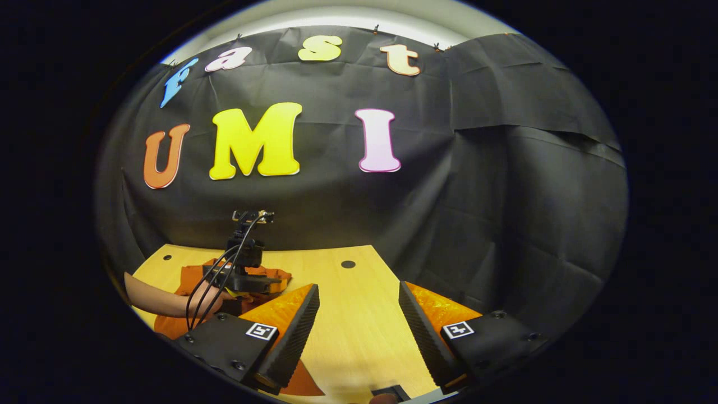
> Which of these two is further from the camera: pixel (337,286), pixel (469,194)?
pixel (469,194)
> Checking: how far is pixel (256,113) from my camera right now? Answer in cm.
50 centimetres
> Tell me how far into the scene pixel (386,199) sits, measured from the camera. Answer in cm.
74 centimetres
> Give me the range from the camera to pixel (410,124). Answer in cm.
67 centimetres
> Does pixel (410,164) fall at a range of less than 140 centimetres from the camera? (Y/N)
Y
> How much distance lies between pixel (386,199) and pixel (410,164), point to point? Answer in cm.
19 centimetres
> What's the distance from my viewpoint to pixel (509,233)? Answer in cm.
51 centimetres
